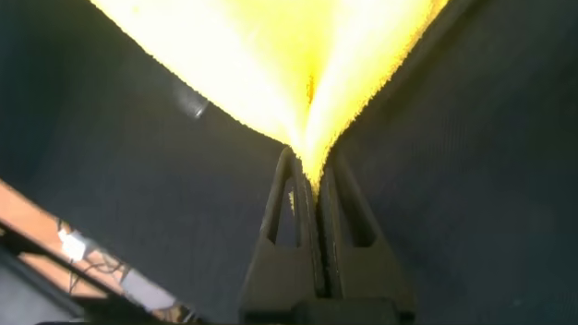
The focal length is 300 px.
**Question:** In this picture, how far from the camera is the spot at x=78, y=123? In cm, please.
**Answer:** 20.1

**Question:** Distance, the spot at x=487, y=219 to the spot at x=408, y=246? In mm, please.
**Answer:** 46

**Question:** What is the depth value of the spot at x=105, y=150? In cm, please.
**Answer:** 20.2

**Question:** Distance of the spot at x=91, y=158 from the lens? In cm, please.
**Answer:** 20.6

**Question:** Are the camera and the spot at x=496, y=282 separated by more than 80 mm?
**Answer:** Yes

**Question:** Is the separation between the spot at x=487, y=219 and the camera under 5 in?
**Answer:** No

